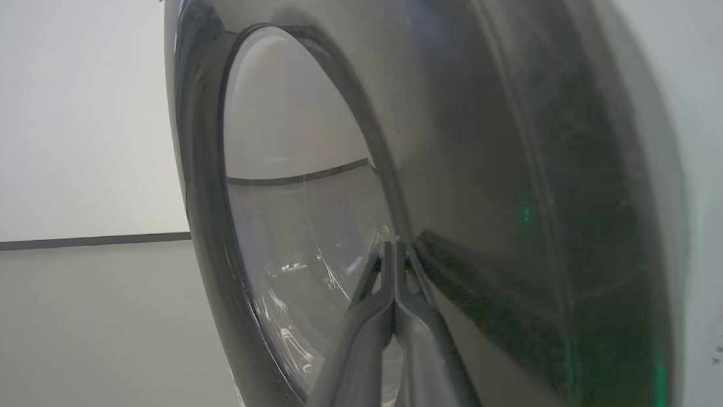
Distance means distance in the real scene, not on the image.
est. distance the spot at x=45, y=387 to the spot at x=121, y=85:
1.00 m
the spot at x=122, y=26 depth value:
1.21 m
how much farther the spot at x=125, y=48 is than the spot at x=702, y=93:
1.12 m
farther object (the spot at x=699, y=69 | the spot at x=45, y=387):
The spot at x=45, y=387
